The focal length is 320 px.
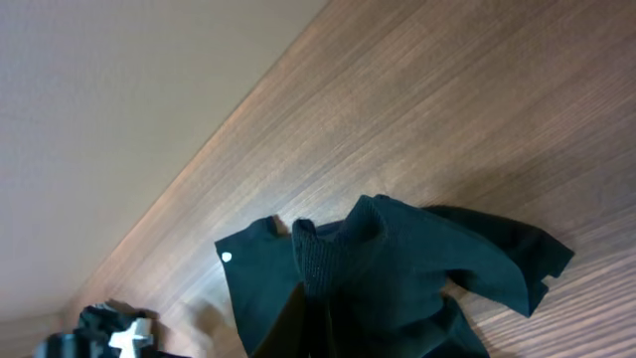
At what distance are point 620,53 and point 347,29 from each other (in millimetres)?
334

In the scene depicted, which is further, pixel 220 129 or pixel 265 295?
pixel 220 129

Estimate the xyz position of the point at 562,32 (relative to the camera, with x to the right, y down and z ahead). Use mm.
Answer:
(271, -159, 348)

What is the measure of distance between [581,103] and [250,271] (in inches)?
20.16

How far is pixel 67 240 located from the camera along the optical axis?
0.722 metres

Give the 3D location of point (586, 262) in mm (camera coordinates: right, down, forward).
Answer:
(270, 83, 316)

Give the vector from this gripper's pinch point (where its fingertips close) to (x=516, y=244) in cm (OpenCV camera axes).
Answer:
(21.1, 3.4, 24.0)

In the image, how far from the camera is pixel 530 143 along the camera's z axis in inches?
13.93

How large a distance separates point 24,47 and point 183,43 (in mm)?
180

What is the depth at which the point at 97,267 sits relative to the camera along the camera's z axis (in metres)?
0.885

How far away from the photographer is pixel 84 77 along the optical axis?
0.438m

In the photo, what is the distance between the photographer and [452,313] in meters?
0.360

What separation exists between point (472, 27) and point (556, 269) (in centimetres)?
29.6

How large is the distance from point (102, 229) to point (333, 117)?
620 millimetres

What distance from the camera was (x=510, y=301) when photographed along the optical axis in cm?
33.4

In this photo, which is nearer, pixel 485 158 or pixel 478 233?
pixel 478 233

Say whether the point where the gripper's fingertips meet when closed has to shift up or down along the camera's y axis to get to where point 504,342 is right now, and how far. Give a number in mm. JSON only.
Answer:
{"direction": "down", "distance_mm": 144}

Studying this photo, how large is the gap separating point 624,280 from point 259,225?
0.465m

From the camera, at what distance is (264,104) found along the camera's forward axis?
59.1 centimetres

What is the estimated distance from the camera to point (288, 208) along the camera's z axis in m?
0.533

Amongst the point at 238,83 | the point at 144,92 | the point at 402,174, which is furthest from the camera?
the point at 238,83

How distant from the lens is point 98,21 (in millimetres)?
390

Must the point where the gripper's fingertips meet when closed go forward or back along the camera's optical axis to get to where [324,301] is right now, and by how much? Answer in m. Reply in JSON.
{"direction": "back", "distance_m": 0.017}

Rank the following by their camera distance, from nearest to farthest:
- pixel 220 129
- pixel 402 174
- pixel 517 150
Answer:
pixel 517 150 < pixel 402 174 < pixel 220 129

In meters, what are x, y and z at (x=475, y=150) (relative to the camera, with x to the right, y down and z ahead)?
(0.192, -0.033, 0.385)

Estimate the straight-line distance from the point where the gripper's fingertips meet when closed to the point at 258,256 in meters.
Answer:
0.478

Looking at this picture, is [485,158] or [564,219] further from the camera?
[485,158]
